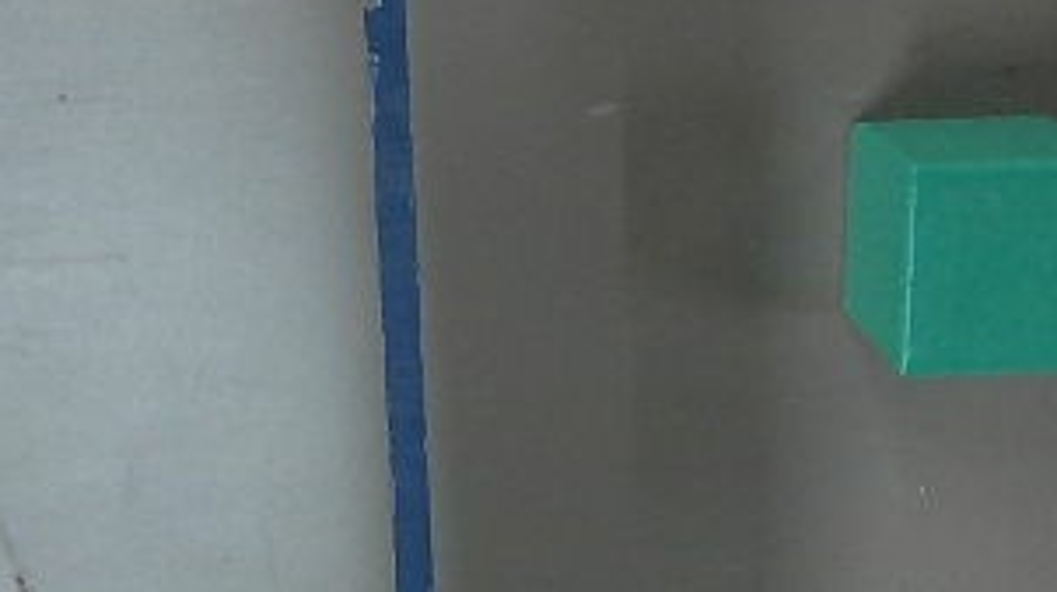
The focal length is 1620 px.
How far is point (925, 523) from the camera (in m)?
0.432
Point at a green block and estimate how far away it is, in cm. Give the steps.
Location: (981, 218)
Edge pixels: (988, 120), (988, 373)
Span in pixels = 373 - 120 = 253 px
True span ~ 6.0 cm
Distance from the camera = focal length * true span / span in pixels = 1620 * 6.0 / 253 = 38.4 cm
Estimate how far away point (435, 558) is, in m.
0.431
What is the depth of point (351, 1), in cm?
38.8
